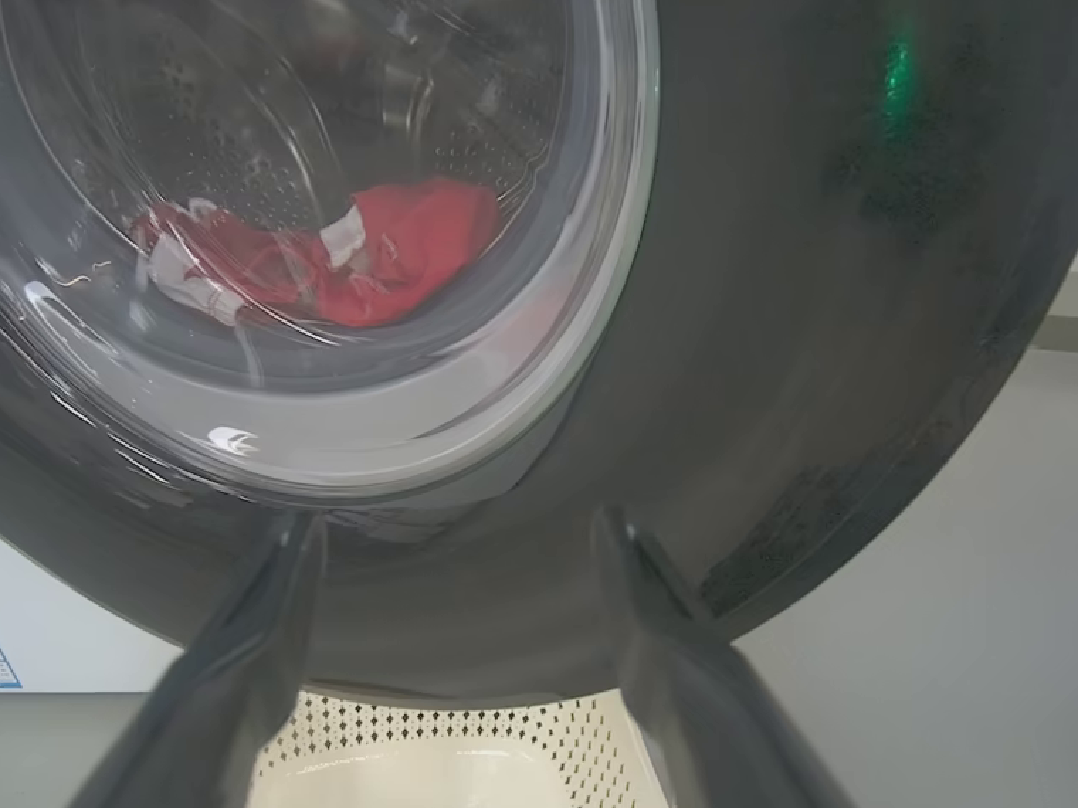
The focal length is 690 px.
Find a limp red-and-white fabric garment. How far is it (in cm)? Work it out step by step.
Position in the image: (353, 272)
Edges: (138, 275), (488, 244)
Size in the image = sqrt((488 - 138)^2 + (275 - 244)^2) = 351 px
Real size: about 20.4 cm
Depth = focal length * real size / size in the image = 690 * 20.4 / 351 = 40.1 cm
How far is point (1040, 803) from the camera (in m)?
0.539
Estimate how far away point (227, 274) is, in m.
0.407
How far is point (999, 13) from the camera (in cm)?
13.1
